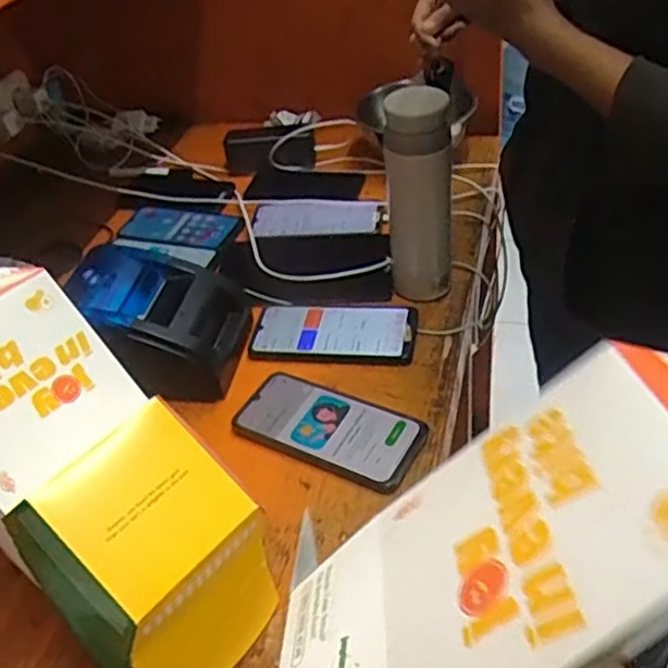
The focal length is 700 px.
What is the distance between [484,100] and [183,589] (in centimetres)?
83.9

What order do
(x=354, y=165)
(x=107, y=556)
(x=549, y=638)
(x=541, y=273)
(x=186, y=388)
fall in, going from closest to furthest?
(x=549, y=638)
(x=107, y=556)
(x=186, y=388)
(x=541, y=273)
(x=354, y=165)

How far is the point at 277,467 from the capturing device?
62.6 cm

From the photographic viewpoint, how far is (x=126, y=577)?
1.215 feet

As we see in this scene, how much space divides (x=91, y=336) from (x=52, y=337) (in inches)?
0.94

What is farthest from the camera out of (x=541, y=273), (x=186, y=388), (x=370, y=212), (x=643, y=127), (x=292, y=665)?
(x=370, y=212)

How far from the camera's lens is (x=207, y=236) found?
939 millimetres

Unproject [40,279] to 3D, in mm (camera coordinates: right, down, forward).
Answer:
(-188, -35, 447)

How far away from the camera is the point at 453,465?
258mm

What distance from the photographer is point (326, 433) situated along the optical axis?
635mm

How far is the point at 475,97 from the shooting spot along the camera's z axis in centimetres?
100.4

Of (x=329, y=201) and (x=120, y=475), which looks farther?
(x=329, y=201)

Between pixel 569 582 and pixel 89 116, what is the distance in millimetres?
1221

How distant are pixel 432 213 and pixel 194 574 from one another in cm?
45.7

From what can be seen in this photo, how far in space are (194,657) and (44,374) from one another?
0.209 meters

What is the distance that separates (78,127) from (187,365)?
2.345 feet

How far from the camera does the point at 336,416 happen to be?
653mm

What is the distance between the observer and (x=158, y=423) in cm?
40.5

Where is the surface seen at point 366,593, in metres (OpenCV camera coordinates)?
(0.011, 0.088, 0.237)

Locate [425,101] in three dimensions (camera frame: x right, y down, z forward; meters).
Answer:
(0.087, -0.220, 0.661)

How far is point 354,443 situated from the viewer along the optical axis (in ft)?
2.044

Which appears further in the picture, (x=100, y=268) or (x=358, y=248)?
(x=358, y=248)

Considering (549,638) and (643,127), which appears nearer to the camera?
(549,638)
